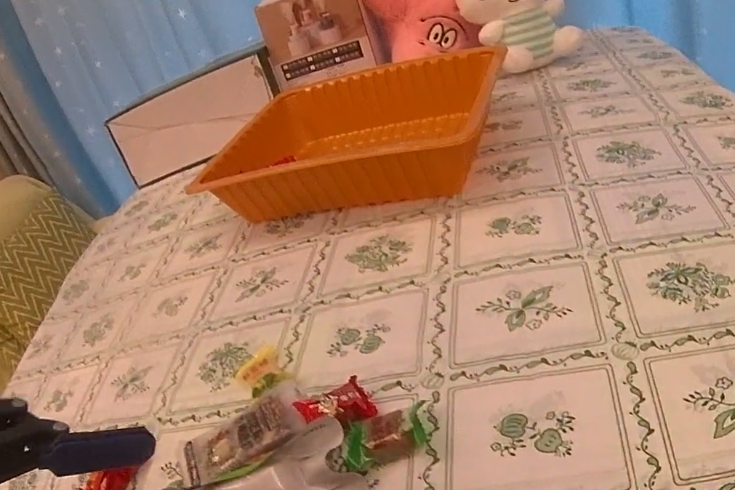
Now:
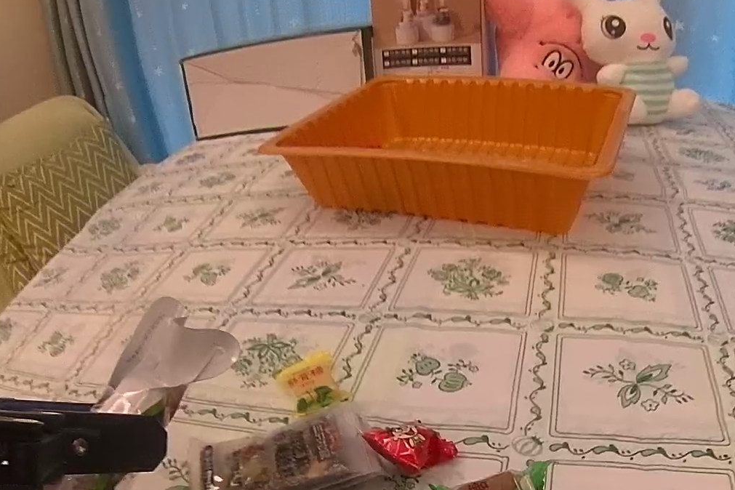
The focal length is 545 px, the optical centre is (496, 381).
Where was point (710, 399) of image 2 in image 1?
[588, 307]
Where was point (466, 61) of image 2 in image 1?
[358, 55]
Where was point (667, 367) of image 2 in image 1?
[548, 288]
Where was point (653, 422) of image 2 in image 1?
[536, 338]
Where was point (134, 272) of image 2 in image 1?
[110, 323]
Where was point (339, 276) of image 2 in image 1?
[274, 280]
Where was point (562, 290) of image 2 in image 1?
[457, 244]
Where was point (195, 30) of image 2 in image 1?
[115, 84]
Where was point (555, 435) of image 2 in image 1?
[454, 366]
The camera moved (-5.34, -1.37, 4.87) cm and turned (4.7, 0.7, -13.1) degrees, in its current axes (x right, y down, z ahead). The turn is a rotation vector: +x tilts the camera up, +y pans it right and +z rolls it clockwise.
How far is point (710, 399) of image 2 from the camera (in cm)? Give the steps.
Same point in image 1: (588, 307)
Lens distortion: too large to triangulate
Depth ≈ 25.8 cm
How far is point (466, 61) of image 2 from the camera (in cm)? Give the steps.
Same point in image 1: (358, 55)
Lens distortion: too large to triangulate
Depth ≈ 57.0 cm
